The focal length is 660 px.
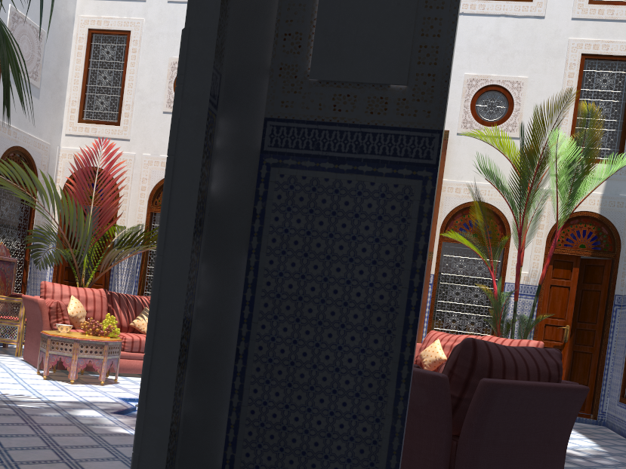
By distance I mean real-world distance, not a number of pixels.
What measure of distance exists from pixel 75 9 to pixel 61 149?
4.76 feet

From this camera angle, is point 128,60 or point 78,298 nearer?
point 78,298

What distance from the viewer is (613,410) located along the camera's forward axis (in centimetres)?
561

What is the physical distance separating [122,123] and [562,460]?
5756 millimetres

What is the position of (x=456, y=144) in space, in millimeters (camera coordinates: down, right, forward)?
(-828, 1341, 6382)

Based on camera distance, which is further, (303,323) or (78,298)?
(78,298)

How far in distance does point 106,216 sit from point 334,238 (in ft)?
15.1

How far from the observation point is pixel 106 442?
286 cm

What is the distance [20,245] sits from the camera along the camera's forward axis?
21.8 ft

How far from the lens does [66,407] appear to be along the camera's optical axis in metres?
3.57

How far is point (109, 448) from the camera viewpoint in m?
2.76

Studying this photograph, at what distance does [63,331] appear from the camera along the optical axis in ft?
15.6

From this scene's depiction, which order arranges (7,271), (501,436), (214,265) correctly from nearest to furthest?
(214,265) < (501,436) < (7,271)

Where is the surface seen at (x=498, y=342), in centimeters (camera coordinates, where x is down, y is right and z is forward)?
(79, 136, 480)

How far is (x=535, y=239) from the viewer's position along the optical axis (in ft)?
20.1

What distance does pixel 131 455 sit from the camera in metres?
2.69

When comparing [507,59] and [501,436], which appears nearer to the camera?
[501,436]

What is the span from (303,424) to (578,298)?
5093 mm

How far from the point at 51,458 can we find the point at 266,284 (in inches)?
54.2

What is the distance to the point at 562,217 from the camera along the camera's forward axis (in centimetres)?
526

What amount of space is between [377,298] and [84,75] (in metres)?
6.28

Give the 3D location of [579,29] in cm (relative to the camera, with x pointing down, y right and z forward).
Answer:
(-183, 241, 633)

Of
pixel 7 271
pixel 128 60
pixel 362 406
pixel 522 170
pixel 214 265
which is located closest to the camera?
pixel 362 406
